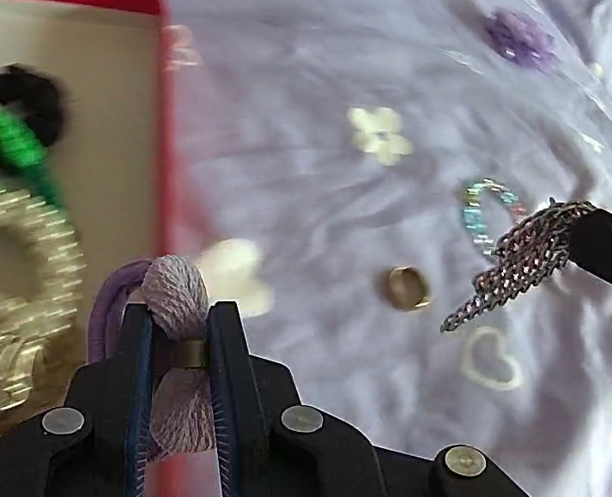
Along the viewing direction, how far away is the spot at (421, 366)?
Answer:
The depth is 25.6 cm.
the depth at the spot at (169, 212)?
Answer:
Estimated at 23.4 cm.
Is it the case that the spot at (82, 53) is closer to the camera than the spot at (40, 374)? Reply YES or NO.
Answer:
NO.
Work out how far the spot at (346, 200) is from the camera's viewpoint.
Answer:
I'd say 29.5 cm.
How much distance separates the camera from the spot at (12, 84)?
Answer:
Its depth is about 22.9 cm.
